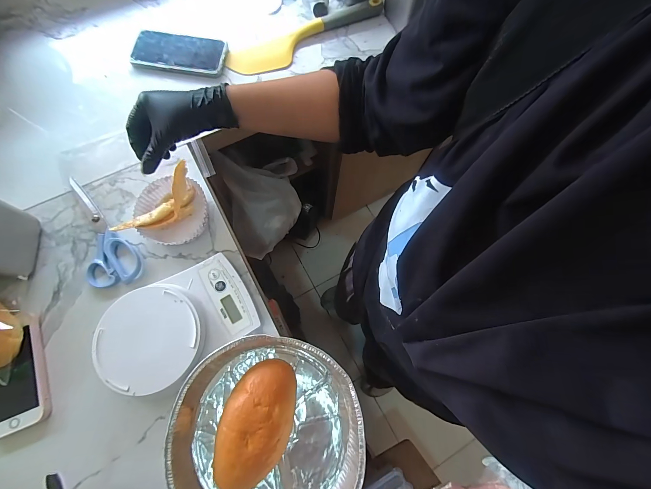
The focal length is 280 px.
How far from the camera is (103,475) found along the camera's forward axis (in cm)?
33.7

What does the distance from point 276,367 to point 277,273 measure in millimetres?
868

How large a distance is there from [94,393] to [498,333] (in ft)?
1.534

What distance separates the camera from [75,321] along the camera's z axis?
386 mm

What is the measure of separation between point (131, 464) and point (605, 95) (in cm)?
52.3

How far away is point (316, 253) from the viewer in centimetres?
129.9

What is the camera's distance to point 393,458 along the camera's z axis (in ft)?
2.577

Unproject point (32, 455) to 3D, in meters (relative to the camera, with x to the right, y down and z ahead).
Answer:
(-0.351, 0.253, 0.339)

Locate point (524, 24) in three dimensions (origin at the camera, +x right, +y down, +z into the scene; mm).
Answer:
(96, -106, 137)

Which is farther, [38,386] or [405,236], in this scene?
[38,386]

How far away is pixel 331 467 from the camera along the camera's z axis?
1.140 feet

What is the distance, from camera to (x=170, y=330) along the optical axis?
350mm

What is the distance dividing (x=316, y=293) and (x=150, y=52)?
959 mm

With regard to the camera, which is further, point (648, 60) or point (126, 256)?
point (126, 256)

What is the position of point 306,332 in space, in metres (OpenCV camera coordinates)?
(-0.078, 0.362, 1.164)

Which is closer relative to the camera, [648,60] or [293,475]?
[648,60]

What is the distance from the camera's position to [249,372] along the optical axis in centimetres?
36.0

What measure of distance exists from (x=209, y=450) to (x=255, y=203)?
0.474 meters

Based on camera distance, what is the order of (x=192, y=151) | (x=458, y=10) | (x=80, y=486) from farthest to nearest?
1. (x=192, y=151)
2. (x=80, y=486)
3. (x=458, y=10)

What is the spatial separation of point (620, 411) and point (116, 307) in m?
0.454

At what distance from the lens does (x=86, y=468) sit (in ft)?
1.112

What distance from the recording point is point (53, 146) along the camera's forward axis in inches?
20.28

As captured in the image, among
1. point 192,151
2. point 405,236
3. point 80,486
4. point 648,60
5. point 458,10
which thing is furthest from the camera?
point 192,151
